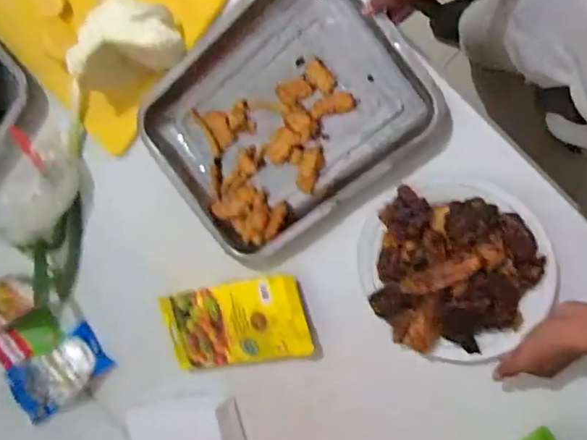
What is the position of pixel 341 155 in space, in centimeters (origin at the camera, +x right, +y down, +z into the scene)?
(6.1, -8.1, 63.7)

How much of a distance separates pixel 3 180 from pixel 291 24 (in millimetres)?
461

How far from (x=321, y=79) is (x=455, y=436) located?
512 mm

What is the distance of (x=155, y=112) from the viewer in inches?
26.96

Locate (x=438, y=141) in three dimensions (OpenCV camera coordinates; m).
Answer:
(0.164, -0.089, 0.570)

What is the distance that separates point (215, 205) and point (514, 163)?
381 mm

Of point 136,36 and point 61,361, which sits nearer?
point 136,36

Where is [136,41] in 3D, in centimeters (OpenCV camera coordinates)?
(-17.9, -20.5, 59.7)

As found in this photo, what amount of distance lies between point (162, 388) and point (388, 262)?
413 millimetres

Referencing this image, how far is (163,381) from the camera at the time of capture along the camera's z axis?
80.9 cm

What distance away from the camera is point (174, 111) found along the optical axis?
2.246 ft

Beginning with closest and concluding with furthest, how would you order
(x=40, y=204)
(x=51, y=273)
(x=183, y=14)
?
(x=183, y=14), (x=40, y=204), (x=51, y=273)

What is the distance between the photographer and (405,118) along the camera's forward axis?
0.591 metres

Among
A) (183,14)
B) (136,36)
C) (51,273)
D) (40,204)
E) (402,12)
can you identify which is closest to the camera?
(402,12)

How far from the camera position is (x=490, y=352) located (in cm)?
59.7

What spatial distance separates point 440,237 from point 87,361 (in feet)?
1.860

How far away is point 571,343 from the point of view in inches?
18.43

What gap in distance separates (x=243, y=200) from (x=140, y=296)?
28.2 centimetres

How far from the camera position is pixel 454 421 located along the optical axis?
71.9 cm

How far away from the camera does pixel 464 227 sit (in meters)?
0.556

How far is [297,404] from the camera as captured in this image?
767 mm

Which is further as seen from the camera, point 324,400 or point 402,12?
point 324,400

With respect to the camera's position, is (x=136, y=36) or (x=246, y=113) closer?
(x=136, y=36)
